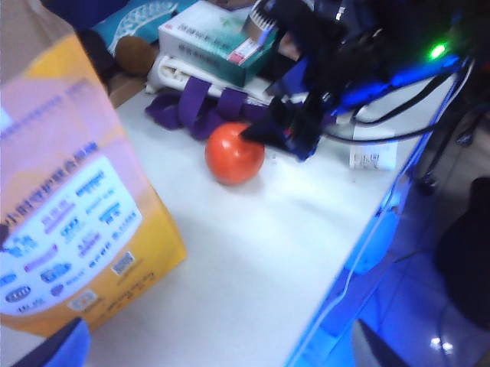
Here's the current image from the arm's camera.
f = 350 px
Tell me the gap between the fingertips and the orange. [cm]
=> 33.1
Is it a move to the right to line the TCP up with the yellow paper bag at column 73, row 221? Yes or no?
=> no
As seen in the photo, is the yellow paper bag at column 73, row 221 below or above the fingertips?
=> above
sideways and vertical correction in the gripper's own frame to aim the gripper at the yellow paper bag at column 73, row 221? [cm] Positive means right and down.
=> (-11.3, 5.7)
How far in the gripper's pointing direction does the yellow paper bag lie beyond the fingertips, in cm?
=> 12.9
